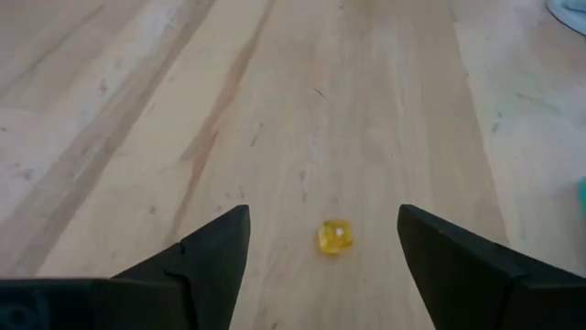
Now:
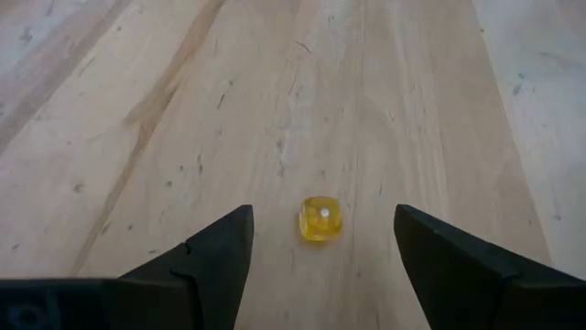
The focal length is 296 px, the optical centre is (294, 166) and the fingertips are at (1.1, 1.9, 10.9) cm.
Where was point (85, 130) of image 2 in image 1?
[153, 165]
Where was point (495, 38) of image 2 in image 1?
[479, 80]
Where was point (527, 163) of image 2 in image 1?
[500, 190]
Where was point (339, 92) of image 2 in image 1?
[348, 131]
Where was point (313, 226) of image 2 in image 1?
[331, 242]
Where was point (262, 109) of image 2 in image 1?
[286, 147]
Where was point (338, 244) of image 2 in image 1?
[350, 256]
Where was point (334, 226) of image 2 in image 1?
[346, 242]
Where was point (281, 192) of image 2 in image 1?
[304, 214]
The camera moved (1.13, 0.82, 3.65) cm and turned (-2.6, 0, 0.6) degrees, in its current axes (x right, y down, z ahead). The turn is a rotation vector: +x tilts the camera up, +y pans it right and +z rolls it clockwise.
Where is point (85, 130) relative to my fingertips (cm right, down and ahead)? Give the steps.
Same point in image 1: (153, 165)
Lens distortion: small
Without the rotation = (153, 165) rotated by (2.6, 0, -0.6) degrees = (153, 153)
Parallax in x = 153 - 85 = 68 px
Pixels from centre = 153 - 294 = -141 px
Depth = (focal length · move right - pixels from centre · move ahead) / parallax = (296 · 1.13 - (-141) · 3.65) / 68 = (334.48 - (-514.65)) / 68 = 849.13 / 68 = 12.5 cm
Right of the camera = (x - centre x) · depth / focal length = (85 - 294) · 12.5 / 296 = -8.8 cm
Down from the camera = (y - centre y) · depth / focal length = (130 - 166) · 12.5 / 296 = -1.5 cm
From the fingertips = (right, down, depth) - fingertips = (-8.8, -1.5, 12.5) - (1.1, 1.9, 10.9) = (-9.9, -3.4, 1.6) cm
Between the fingers? no
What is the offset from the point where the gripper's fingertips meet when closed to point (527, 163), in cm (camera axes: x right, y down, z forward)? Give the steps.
Same point in image 1: (500, 190)
Lens distortion: small
Without the rotation = (500, 190) rotated by (2.6, 0, -0.6) degrees = (500, 174)
Parallax in x = 500 - 527 = -27 px
Pixels from centre = 500 - 294 = 206 px
Depth = (focal length · move right - pixels from centre · move ahead) / parallax = (296 · 1.13 - 206 · 3.65) / (-27) = (334.48 - 751.9) / (-27) = -417.42 / (-27) = 15.5 cm
Right of the camera = (x - centre x) · depth / focal length = (527 - 294) · 15.5 / 296 = 12.2 cm
Down from the camera = (y - centre y) · depth / focal length = (163 - 166) · 15.5 / 296 = -0.2 cm
From the fingertips = (right, down, depth) - fingertips = (12.2, -0.2, 15.5) - (1.1, 1.9, 10.9) = (11.1, -2.1, 4.6) cm
Between the fingers? no
